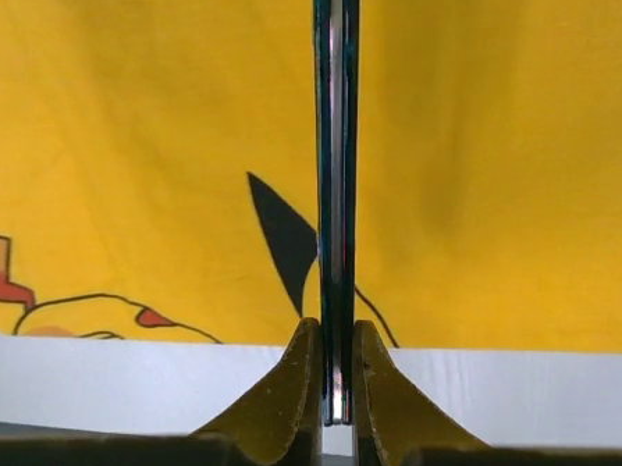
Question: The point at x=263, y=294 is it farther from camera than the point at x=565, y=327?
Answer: yes

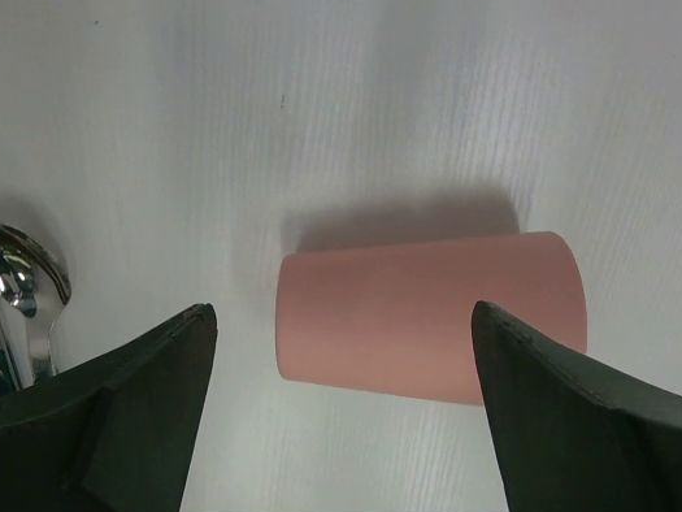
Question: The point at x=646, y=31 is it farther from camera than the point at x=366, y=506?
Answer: no

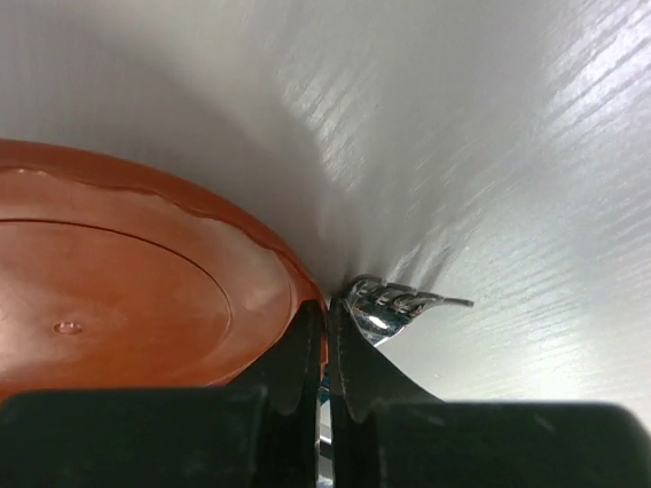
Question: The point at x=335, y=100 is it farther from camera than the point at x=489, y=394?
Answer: no

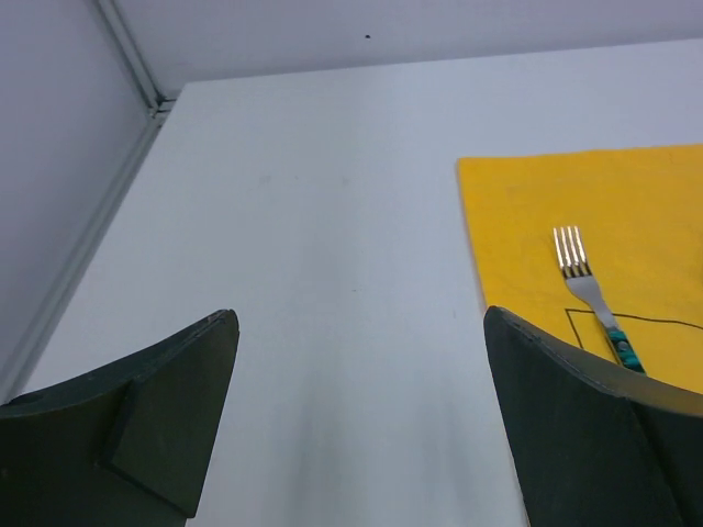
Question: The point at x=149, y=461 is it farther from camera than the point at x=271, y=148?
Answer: no

